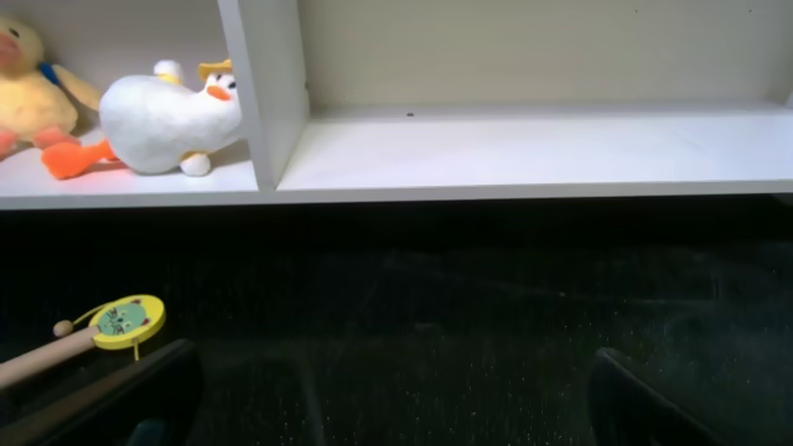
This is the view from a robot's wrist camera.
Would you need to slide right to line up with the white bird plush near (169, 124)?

nope

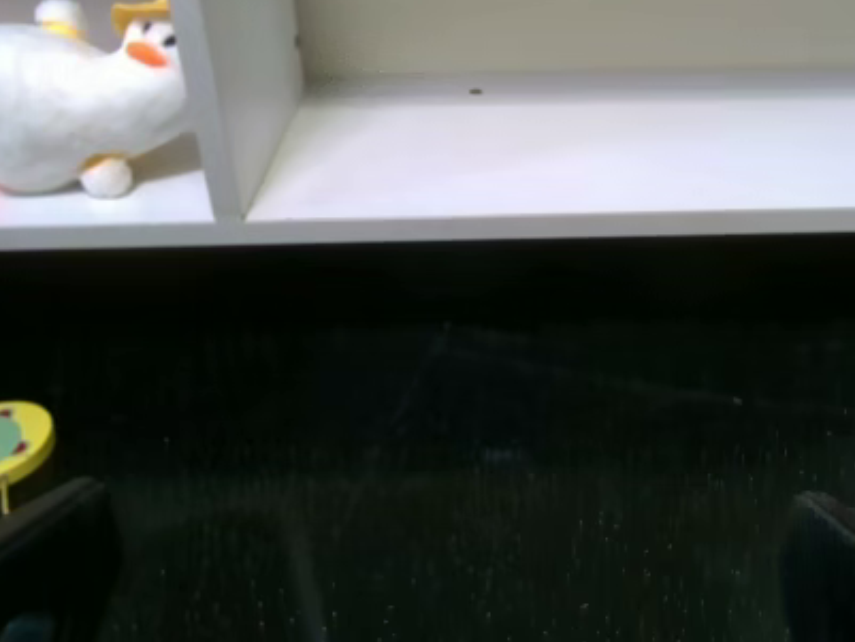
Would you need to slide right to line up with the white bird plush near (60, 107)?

nope

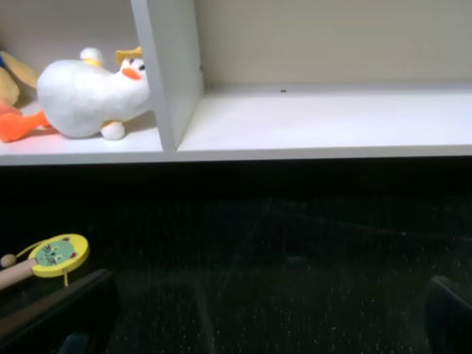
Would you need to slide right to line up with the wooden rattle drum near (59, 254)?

nope

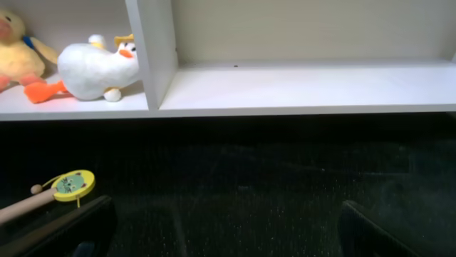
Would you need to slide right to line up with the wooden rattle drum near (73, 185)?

nope

